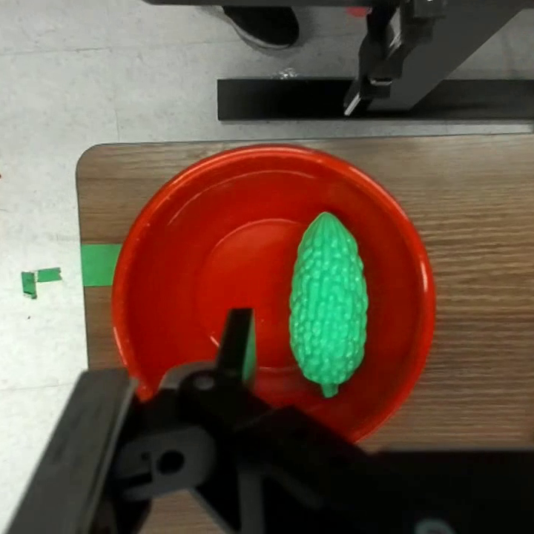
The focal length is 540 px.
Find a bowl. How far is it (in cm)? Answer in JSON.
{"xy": [233, 245], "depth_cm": 31.6}
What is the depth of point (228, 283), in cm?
31.8
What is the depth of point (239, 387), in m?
0.12
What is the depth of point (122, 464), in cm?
9.5
